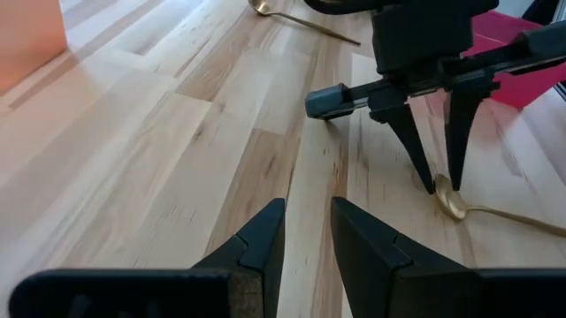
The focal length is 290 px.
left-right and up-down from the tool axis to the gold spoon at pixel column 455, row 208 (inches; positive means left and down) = [-5.1, 2.3]
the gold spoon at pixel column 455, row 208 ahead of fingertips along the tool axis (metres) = 0.109
